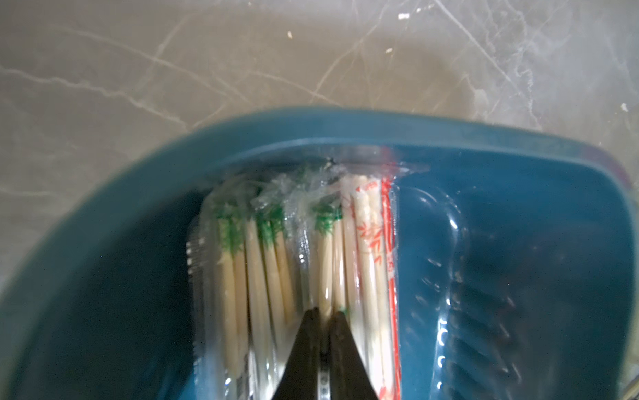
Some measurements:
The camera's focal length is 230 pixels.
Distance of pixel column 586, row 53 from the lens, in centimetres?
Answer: 15.1
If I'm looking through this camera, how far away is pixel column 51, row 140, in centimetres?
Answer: 7.5
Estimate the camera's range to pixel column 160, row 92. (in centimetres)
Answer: 8.2
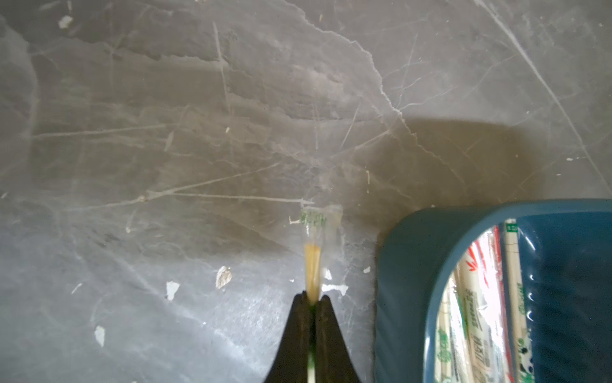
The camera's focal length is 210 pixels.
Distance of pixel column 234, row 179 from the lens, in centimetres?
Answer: 13.2
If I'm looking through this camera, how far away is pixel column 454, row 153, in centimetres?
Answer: 16.1
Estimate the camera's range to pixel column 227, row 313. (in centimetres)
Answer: 13.3
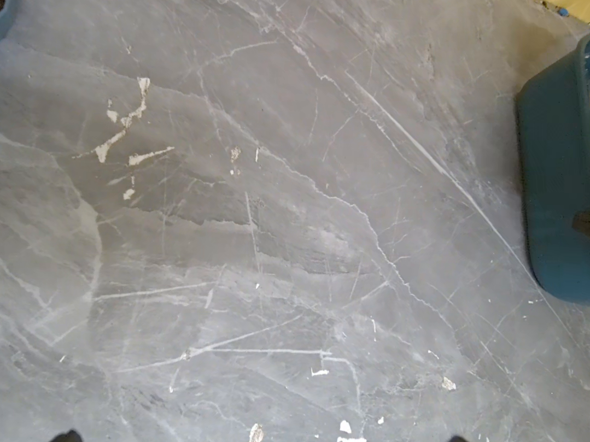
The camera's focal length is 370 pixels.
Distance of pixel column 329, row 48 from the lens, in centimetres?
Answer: 31.2
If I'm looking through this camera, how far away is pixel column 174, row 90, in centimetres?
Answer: 23.4
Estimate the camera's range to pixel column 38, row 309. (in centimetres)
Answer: 16.9
